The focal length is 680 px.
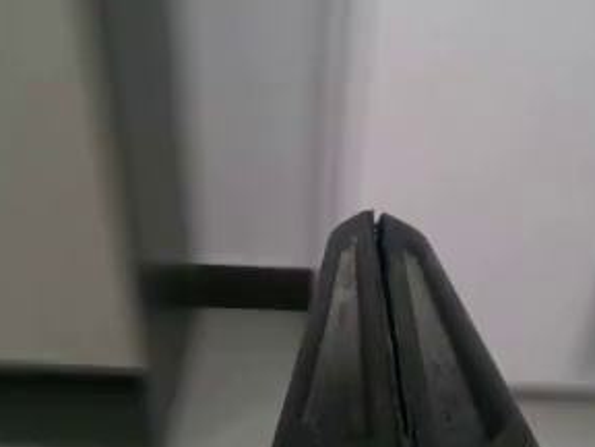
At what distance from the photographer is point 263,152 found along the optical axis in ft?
2.458

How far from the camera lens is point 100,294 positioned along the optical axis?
0.551m

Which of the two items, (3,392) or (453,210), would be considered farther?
(3,392)

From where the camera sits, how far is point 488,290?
0.539 m

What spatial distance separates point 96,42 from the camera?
440mm

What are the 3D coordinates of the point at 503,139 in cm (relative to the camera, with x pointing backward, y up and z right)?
(-46.6, 5.7, 14.1)

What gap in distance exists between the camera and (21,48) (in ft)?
1.440

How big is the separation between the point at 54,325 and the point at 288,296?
33.9 centimetres

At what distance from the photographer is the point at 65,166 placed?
48.7 centimetres

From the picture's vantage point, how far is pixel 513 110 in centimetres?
45.4

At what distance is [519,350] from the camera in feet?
1.885

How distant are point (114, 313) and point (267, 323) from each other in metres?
0.305

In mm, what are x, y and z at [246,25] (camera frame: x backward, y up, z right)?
(-673, 190, -49)

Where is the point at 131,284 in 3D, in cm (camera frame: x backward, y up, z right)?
(-55.0, -5.0, -13.4)

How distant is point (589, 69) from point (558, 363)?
26.9 centimetres

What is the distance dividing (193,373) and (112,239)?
290mm

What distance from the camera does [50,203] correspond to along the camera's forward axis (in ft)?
1.658

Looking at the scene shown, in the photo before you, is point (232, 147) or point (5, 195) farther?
point (232, 147)

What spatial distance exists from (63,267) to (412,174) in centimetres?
28.0

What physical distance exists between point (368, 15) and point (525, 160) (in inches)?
5.95

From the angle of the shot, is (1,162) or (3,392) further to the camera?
(3,392)
